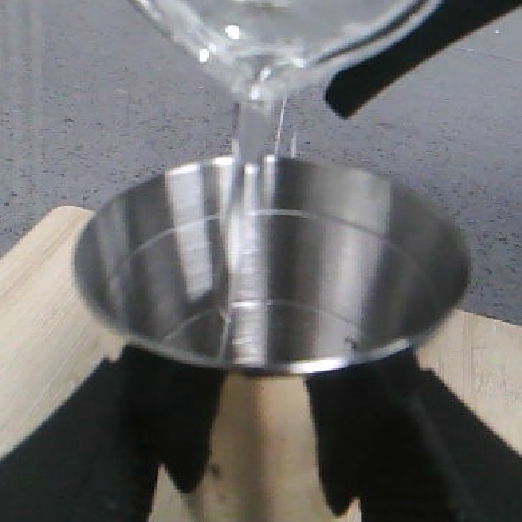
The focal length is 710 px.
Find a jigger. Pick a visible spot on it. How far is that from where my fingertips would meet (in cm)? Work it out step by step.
Where the fingertips would meet: pixel (262, 371), depth ≈ 11.6 cm
Jigger: pixel (255, 396), depth ≈ 6.9 cm
Forward = object depth − fingertip depth = 6.9 − 11.6 = -4.7 cm
Right of the fingertips ≈ 0.0 cm
Down from the fingertips ≈ -1.1 cm
Straight-line distance = √(forward² + right² + down²) = √((-4.7)² + 0.0² + (-1.1)²) = 4.8 cm
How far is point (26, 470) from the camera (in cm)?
7.2
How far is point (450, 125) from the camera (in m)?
0.548
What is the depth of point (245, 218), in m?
0.109
